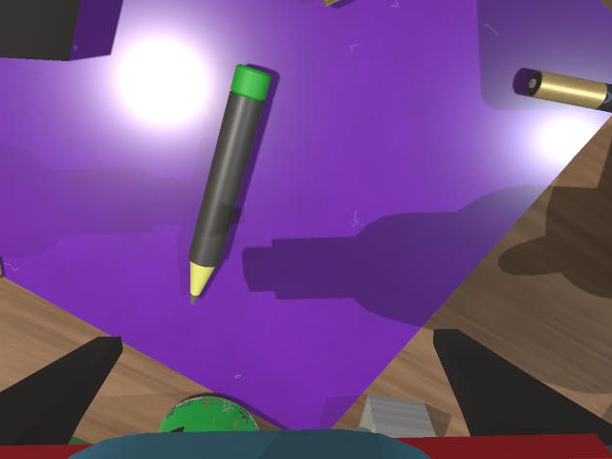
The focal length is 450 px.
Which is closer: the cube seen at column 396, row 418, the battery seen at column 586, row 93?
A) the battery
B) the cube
A
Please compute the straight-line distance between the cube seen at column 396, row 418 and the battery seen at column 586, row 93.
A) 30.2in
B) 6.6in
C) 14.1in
B
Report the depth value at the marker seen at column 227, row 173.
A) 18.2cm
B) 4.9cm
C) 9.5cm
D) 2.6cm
A
